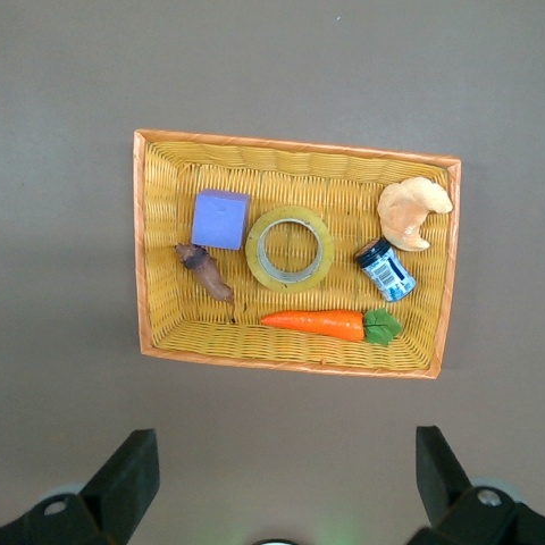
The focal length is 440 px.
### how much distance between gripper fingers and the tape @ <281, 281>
40.3 cm

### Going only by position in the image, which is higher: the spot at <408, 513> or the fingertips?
the fingertips

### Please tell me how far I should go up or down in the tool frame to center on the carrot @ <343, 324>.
down 5.4 cm

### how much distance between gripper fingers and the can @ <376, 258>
41.3 cm

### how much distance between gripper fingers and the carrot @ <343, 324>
41.8 cm

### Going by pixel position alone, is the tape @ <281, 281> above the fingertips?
yes

